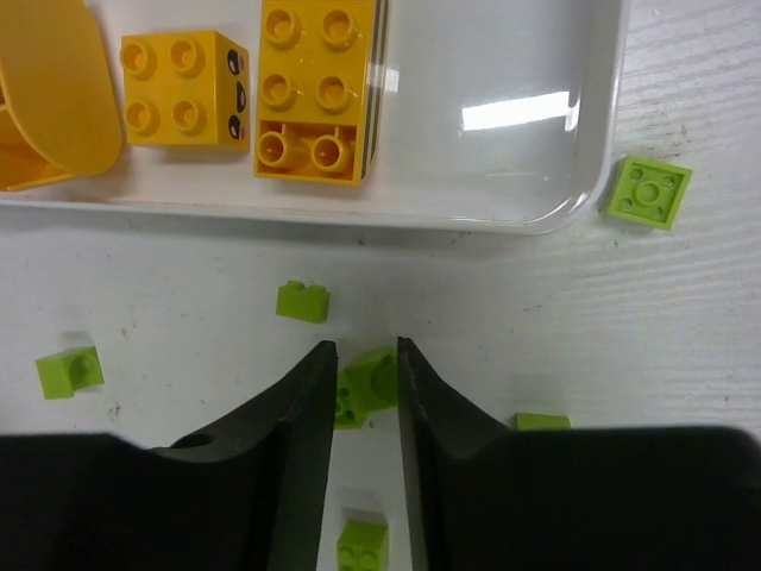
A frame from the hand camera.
Measured side to side, is the glossy lime green brick near (x=651, y=187) larger than 39 mm? Yes or no?

No.

What depth does the camera see the glossy lime green brick near (x=651, y=187) at? Answer in a sentence.

The glossy lime green brick near (x=651, y=187) has a depth from the camera of 122 mm.

what is distance of the smooth white tray to the camera
Answer in a sentence.

The distance from the camera to the smooth white tray is 134 mm.

